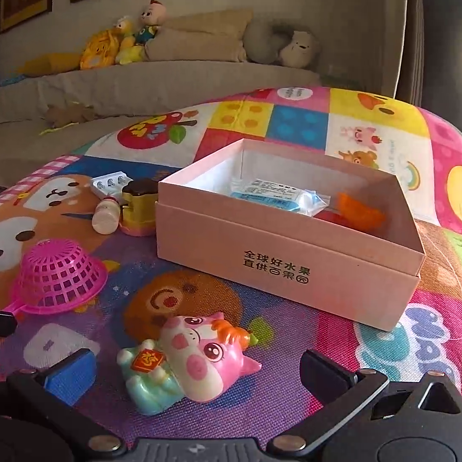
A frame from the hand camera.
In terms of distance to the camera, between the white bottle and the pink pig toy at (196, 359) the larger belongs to the white bottle.
